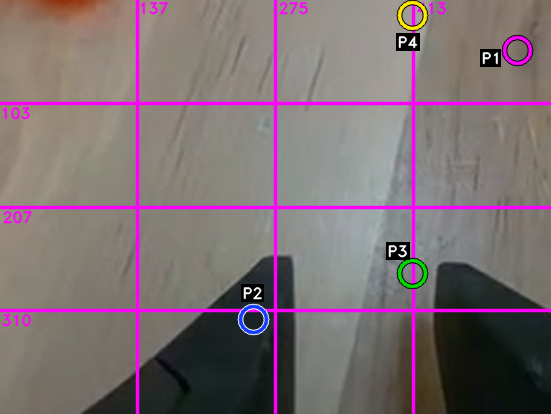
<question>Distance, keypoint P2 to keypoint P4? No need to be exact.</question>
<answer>About 3 inches.</answer>
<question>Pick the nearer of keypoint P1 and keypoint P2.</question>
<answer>Keypoint P2.</answer>
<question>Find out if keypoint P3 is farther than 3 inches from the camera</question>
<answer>Yes.</answer>
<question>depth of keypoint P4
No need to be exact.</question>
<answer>About 5 inches.</answer>
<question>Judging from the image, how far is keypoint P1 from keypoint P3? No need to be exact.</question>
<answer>About 2 inches.</answer>
